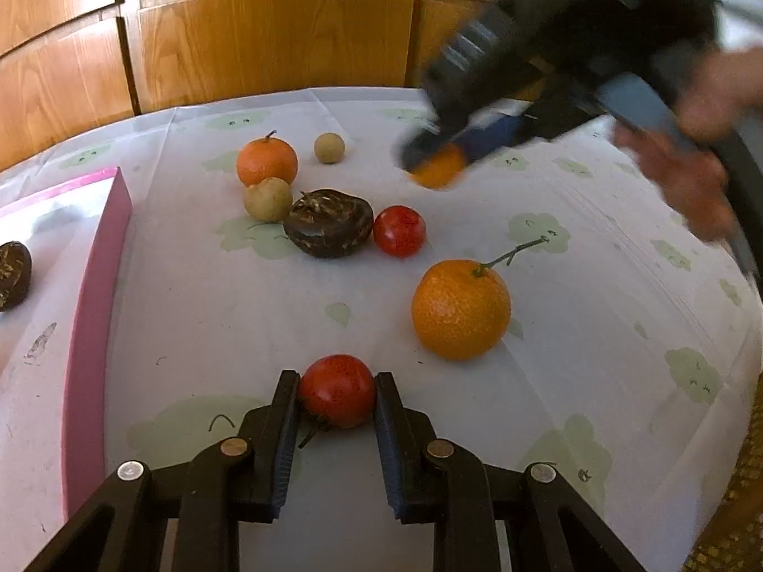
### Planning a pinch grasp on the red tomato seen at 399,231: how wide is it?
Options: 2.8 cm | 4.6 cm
2.8 cm

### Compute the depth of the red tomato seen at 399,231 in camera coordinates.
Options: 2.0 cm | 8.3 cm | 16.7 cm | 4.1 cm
16.7 cm

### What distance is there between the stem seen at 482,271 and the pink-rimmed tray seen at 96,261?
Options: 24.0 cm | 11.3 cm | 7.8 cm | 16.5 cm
16.5 cm

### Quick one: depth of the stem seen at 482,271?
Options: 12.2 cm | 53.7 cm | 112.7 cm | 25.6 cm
12.2 cm

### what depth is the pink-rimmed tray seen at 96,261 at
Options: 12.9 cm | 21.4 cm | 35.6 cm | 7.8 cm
12.9 cm

